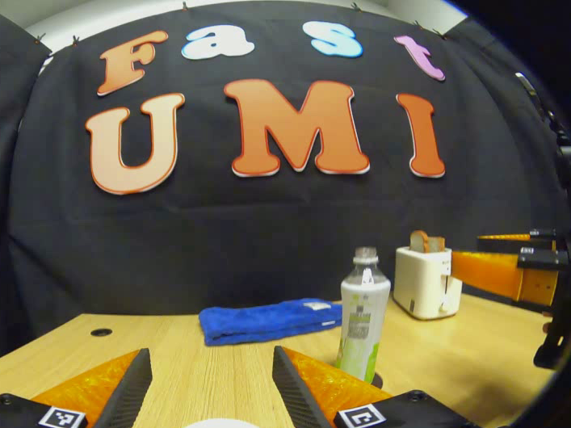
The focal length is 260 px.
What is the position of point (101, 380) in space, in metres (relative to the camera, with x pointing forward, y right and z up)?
(0.071, -0.078, -0.087)

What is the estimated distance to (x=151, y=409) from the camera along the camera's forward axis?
21.9 cm

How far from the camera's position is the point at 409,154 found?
617 mm

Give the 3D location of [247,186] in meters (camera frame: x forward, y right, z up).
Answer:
(0.649, -0.094, 0.078)

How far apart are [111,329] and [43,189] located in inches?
21.88

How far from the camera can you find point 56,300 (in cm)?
53.3

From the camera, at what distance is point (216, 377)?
336 millimetres

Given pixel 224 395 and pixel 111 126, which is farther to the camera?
pixel 111 126

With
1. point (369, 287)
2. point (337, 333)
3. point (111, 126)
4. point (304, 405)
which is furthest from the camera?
point (111, 126)

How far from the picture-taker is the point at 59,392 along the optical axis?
0.162 ft

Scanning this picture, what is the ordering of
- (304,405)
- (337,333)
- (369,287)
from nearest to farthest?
(304,405)
(369,287)
(337,333)

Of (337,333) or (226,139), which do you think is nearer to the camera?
(337,333)

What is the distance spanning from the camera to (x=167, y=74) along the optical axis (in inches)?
25.91

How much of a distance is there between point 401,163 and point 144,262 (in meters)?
0.748

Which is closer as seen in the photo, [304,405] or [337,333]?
[304,405]

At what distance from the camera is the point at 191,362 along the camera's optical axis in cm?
37.9

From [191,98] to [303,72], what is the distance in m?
0.347

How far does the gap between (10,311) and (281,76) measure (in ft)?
3.878

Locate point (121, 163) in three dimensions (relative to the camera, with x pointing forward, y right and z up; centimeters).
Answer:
(61.9, -45.2, 18.1)

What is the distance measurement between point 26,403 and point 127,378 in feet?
0.178

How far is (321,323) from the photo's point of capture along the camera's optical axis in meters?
0.544

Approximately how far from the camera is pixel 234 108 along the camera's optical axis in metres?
0.657

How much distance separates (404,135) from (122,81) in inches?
34.82
